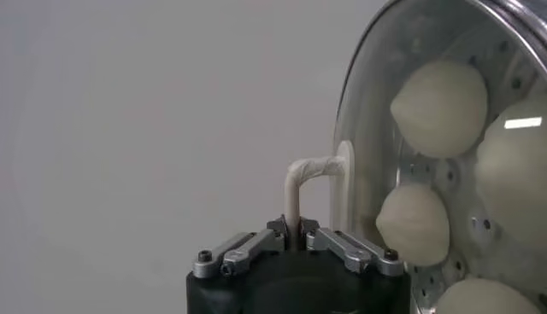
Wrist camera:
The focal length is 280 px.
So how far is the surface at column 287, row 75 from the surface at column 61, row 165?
About 0.391 metres.
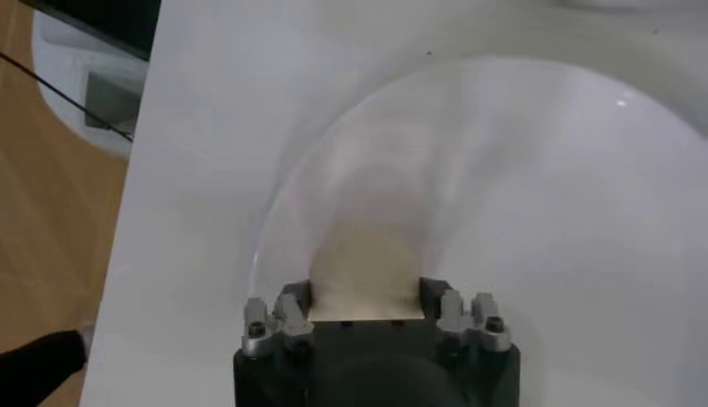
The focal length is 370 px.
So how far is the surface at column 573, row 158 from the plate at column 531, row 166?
About 0.027 metres.
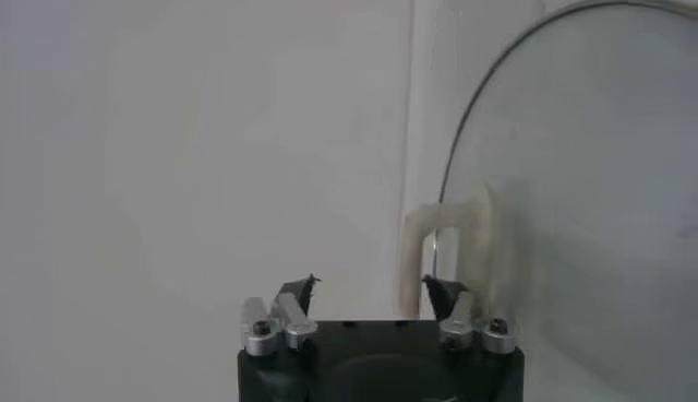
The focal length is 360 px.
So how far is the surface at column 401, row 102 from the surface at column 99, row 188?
About 0.420 metres.
